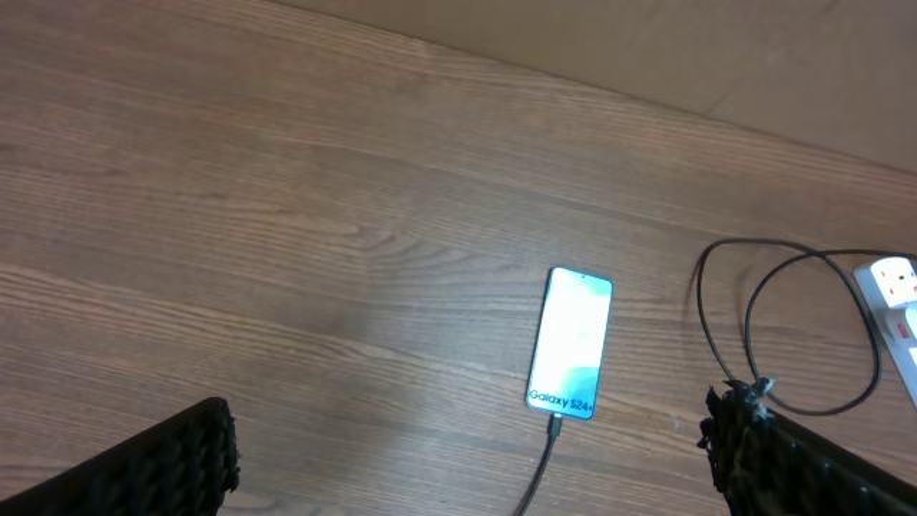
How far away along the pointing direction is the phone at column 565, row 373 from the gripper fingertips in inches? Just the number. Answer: 12.9
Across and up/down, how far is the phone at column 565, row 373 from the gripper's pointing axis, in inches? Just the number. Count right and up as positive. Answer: 4.5, -10.3
